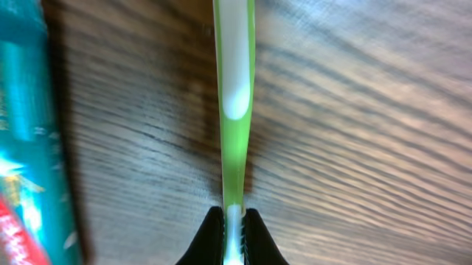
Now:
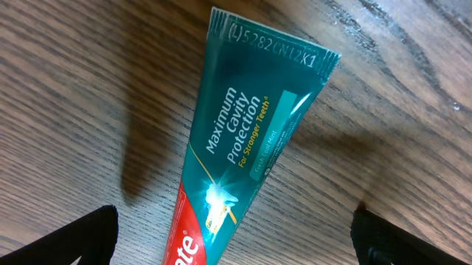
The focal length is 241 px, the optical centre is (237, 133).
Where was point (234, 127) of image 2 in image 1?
out of view
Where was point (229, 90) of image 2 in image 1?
out of view
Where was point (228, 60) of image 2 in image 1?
out of view
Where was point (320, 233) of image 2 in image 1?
[170, 190]
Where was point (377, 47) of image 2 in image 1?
out of view
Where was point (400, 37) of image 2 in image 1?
out of view
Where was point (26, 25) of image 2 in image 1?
out of view
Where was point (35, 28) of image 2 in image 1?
out of view
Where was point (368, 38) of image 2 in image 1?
out of view
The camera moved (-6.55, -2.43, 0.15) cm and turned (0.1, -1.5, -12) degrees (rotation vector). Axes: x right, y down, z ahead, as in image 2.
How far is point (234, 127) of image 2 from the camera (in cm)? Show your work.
In image 1: out of view, so can't triangulate
Estimated depth: about 6.7 cm
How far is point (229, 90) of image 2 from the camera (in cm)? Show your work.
In image 1: out of view, so can't triangulate
Estimated depth: about 6.5 cm
